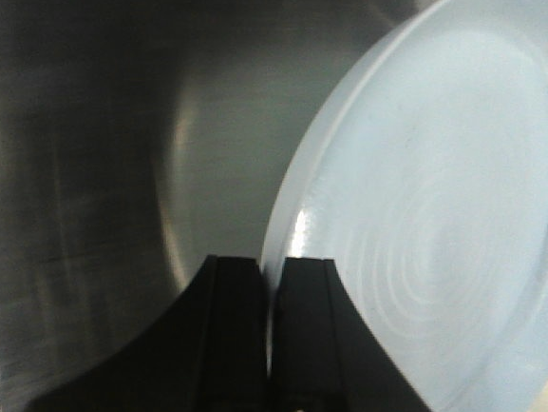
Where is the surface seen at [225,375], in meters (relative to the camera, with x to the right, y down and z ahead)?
(-0.008, 0.027, 0.077)

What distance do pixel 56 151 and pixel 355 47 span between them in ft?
0.460

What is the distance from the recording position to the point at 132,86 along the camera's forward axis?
0.180 m

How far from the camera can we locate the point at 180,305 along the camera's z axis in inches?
3.55

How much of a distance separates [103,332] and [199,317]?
0.113 meters

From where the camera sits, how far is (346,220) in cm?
14.2

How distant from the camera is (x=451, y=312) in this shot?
175 mm

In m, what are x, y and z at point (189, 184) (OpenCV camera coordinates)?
(-0.036, -0.009, 0.200)

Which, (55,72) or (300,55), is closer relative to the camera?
(55,72)

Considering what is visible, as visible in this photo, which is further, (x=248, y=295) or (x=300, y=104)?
(x=300, y=104)

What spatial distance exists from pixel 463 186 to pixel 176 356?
0.126 meters

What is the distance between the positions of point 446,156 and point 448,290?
4.9cm

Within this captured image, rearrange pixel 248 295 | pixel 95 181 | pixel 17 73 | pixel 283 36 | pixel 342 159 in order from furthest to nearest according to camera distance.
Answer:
pixel 283 36
pixel 95 181
pixel 17 73
pixel 342 159
pixel 248 295

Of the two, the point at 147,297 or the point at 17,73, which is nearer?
the point at 17,73

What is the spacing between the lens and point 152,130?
0.611 ft

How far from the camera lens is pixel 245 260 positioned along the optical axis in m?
0.111

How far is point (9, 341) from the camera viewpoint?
166 mm

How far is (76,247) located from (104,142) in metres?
0.041

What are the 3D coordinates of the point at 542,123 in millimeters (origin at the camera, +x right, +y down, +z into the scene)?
(98, -30, 175)

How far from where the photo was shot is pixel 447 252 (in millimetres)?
169

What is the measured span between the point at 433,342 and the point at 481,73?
0.093 meters

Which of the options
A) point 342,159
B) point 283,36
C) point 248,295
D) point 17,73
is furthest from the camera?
point 283,36

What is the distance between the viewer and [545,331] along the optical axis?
0.660 ft
